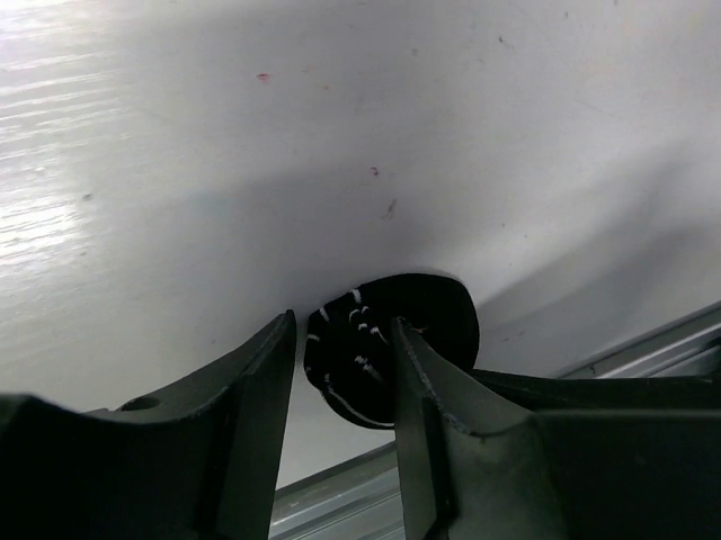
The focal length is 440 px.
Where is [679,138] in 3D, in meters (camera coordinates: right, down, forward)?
(0.132, -0.055, 0.179)

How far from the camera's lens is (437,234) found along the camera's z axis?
159 mm

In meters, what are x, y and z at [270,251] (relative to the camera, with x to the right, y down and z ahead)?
(-0.028, -0.007, 0.140)

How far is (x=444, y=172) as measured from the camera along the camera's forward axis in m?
0.149

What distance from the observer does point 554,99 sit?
0.151 meters

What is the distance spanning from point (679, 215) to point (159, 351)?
0.226 m

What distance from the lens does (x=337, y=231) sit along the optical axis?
0.145m

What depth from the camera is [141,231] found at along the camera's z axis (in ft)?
0.406

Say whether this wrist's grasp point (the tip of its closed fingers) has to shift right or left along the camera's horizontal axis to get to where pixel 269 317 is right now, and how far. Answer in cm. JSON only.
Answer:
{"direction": "left", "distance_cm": 2.4}

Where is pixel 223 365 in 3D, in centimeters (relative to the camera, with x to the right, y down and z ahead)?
(-3.0, 2.0, 9.7)

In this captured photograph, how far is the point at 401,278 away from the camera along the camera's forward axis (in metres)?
0.160

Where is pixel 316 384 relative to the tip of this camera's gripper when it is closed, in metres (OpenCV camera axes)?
(-0.009, 0.022, 0.006)

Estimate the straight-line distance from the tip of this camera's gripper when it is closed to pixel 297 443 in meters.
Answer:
0.064

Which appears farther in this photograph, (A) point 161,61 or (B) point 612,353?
(B) point 612,353

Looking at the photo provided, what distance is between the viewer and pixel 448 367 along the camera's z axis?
98 millimetres

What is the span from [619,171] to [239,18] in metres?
0.151

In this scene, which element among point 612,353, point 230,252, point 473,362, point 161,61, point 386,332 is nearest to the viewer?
point 161,61

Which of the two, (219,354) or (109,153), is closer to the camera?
(109,153)

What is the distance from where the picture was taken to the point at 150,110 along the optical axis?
0.112 m

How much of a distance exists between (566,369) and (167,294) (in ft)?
0.623

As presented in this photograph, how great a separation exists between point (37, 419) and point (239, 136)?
100 mm

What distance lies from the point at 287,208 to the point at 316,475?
0.406 ft

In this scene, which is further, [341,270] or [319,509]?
[319,509]

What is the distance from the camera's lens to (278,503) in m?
0.193

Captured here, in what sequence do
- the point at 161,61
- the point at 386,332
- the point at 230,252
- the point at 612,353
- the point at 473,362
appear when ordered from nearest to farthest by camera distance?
the point at 161,61
the point at 230,252
the point at 386,332
the point at 473,362
the point at 612,353

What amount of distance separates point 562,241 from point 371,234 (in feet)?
0.283

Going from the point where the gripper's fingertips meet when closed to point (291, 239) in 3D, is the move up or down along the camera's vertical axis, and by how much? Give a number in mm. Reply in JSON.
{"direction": "up", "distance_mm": 28}
